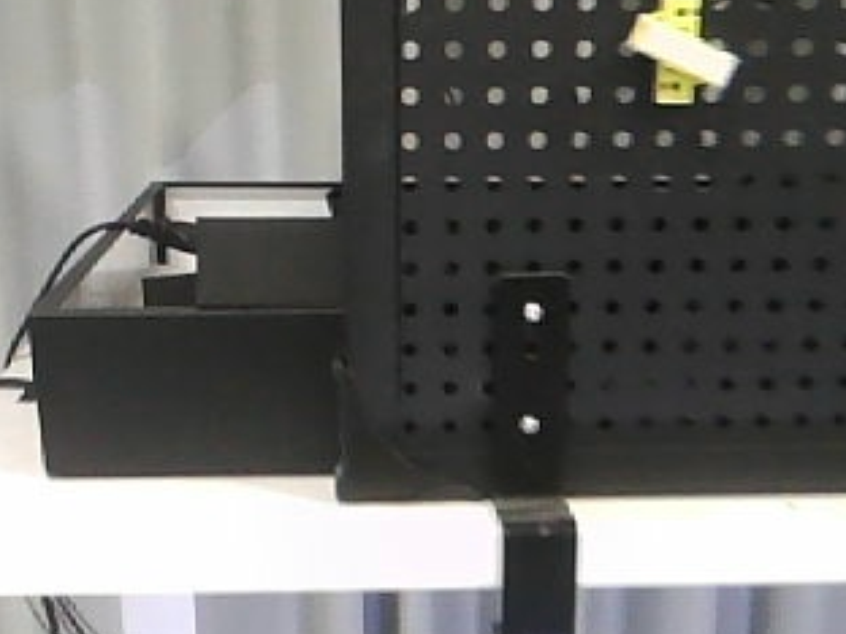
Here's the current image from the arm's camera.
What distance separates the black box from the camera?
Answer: Around 22.2 inches.
